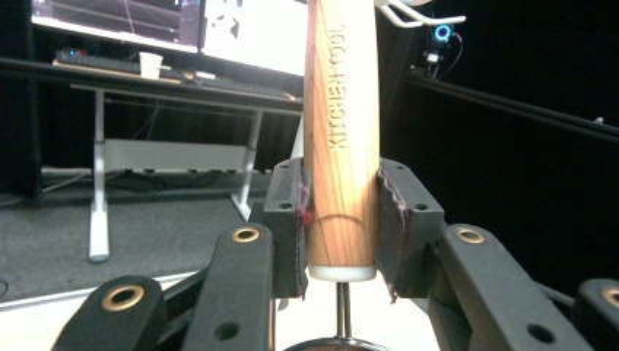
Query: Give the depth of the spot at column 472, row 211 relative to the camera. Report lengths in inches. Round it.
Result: ~46 inches
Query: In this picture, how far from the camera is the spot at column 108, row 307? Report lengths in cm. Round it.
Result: ~5 centimeters
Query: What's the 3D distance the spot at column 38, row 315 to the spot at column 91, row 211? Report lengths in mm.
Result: ~1374 millimeters
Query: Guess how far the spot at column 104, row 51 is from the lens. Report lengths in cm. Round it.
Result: ~139 centimeters
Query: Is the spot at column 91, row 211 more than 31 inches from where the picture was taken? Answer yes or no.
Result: Yes
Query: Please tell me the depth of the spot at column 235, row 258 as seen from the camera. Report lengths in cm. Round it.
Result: ~6 centimeters
